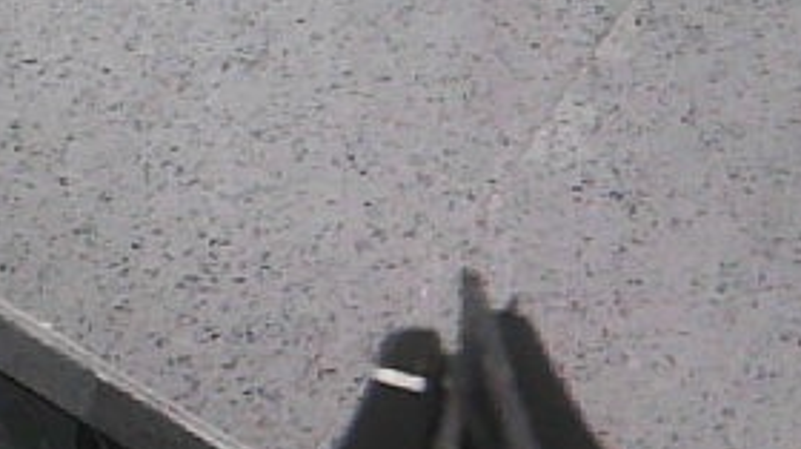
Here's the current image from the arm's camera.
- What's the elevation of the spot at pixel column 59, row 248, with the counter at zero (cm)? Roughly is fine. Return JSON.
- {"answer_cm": 0}
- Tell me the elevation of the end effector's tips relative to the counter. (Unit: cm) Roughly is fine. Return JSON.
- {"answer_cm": 21}
